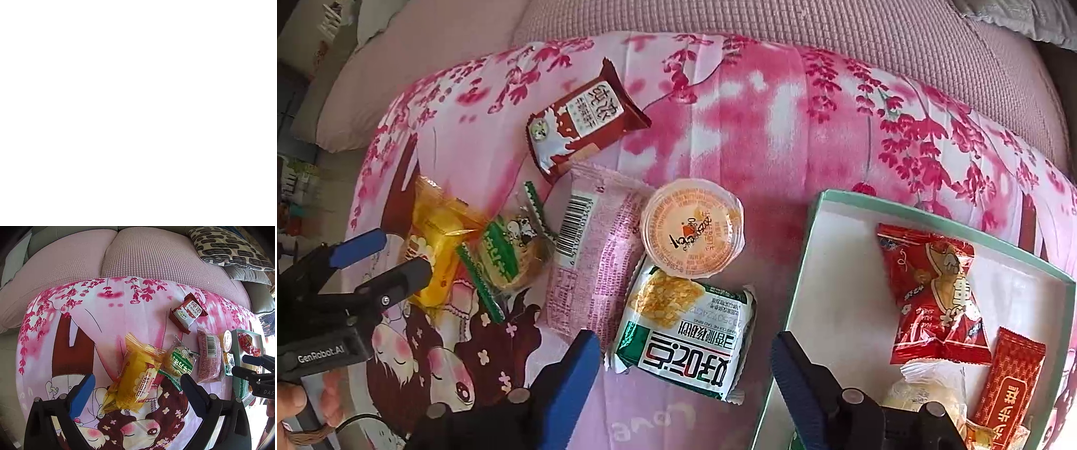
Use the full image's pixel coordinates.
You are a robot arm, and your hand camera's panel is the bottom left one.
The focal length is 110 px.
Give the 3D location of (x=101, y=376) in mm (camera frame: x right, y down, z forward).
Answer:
(-54, 48, 148)

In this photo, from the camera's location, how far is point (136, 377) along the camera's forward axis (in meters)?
0.11

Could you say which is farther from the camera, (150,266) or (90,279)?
(150,266)

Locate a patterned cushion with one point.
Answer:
(228, 246)

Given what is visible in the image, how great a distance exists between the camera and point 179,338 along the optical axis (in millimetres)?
184

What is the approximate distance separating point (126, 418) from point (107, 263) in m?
0.39

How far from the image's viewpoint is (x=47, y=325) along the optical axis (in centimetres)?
15.1

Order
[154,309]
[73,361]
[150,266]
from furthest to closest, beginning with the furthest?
[150,266], [154,309], [73,361]

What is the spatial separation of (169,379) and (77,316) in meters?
0.19

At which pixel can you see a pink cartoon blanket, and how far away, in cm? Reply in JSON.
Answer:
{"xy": [112, 322], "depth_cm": 17.1}

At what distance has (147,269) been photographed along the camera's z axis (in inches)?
8.79

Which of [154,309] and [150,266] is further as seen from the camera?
[150,266]

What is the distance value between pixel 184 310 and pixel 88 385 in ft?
0.62

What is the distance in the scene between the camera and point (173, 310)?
0.575 feet

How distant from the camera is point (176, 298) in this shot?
0.656ft

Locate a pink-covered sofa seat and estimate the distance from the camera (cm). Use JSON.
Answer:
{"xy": [154, 255], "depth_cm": 22.9}

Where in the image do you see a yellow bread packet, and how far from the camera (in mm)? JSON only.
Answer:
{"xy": [135, 391], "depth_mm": 110}

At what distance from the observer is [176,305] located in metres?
0.20

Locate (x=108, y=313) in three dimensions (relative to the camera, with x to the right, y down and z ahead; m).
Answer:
(-0.051, -0.054, 0.174)

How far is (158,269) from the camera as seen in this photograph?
22.4 centimetres

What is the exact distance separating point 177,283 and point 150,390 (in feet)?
0.80
